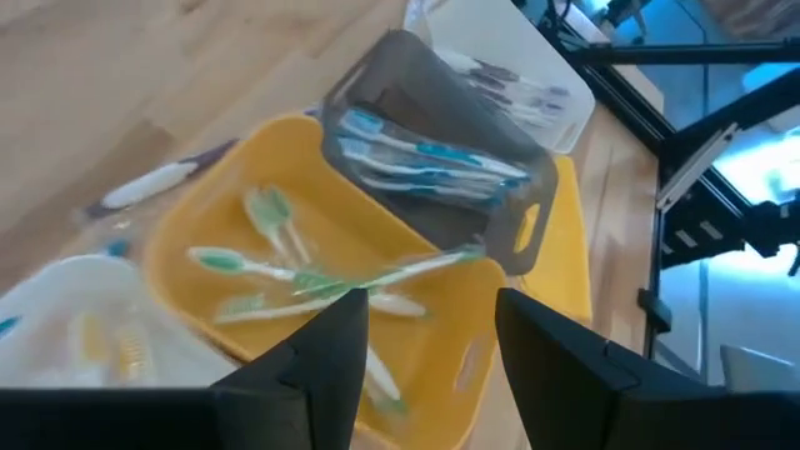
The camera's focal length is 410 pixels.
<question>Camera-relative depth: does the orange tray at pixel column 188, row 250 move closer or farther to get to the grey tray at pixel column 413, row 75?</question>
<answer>Farther</answer>
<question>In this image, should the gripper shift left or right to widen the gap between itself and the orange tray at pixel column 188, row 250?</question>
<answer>Right</answer>
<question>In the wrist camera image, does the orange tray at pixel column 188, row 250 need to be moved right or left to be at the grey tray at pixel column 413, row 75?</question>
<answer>Right</answer>
